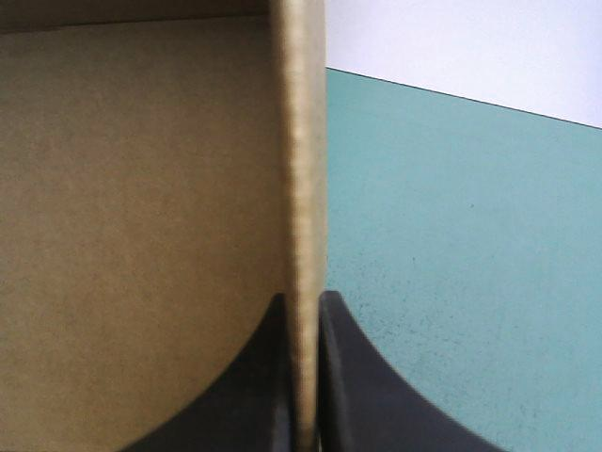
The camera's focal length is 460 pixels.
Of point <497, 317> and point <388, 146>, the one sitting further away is point <388, 146>.
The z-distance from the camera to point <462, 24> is 22.6 inches.
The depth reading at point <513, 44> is 22.5 inches.
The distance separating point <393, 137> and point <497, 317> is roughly 8.7 inches.
